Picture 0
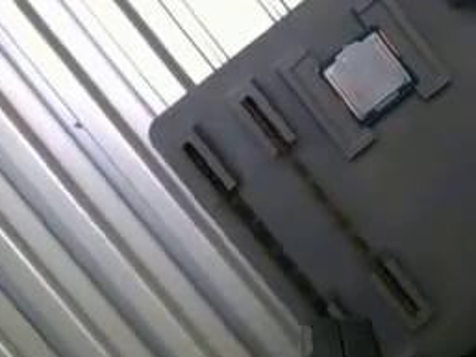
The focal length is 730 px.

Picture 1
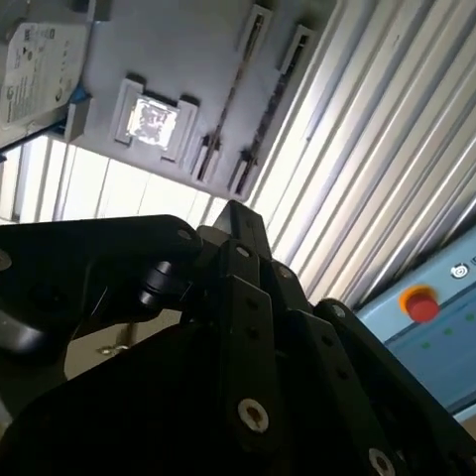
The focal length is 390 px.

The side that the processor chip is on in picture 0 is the right.
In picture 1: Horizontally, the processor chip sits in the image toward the left.
